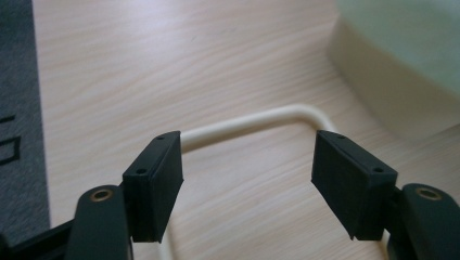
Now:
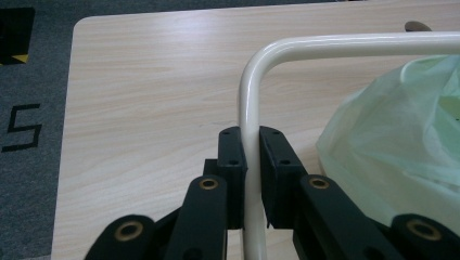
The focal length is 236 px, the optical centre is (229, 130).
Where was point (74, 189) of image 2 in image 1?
[62, 115]
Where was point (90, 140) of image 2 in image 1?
[72, 67]
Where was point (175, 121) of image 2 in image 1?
[165, 38]
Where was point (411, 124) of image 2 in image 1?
out of view
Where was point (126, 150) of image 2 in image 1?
[116, 70]
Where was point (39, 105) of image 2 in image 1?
[14, 117]
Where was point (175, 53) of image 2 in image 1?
out of view
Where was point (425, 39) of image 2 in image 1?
out of view
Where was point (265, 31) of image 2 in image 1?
out of view
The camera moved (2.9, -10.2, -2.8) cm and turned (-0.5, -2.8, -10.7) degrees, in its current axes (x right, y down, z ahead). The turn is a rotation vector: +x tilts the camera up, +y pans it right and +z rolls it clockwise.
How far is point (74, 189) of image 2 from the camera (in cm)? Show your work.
In image 1: (62, 115)
Lens distortion: small
Without the rotation = (62, 115) rotated by (0.5, 2.8, 10.7) degrees = (84, 85)
Disparity in y = 85 − 189 = -104 px
Pixels from centre = 85 − 130 = -45 px
Depth = (focal length × move down − pixels from centre × move ahead) / disparity = (236 × (-10.2) − (-45) × (-2.8)) / (-104) = (-2407.2 − 126) / (-104) = -2533.2 / (-104) = 24.4 cm
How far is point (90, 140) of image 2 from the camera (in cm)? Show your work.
In image 1: (72, 67)
Lens distortion: small
Without the rotation = (72, 67) rotated by (0.5, 2.8, 10.7) degrees = (102, 40)
Disparity in y = 40 − 140 = -100 px
Pixels from centre = 40 − 130 = -90 px
Depth = (focal length × move down − pixels from centre × move ahead) / disparity = (236 × (-10.2) − (-90) × (-2.8)) / (-100) = (-2407.2 − 252) / (-100) = -2659.2 / (-100) = 26.6 cm
